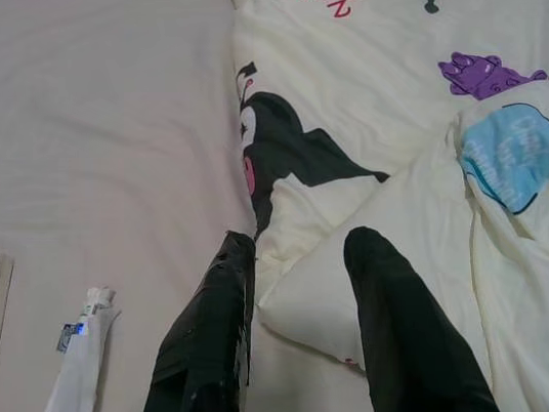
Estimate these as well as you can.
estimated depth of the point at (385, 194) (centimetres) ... 21
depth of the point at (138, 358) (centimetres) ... 22
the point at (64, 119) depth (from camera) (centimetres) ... 32
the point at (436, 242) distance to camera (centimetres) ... 19
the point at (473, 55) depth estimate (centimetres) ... 31
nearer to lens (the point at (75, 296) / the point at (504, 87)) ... point at (75, 296)
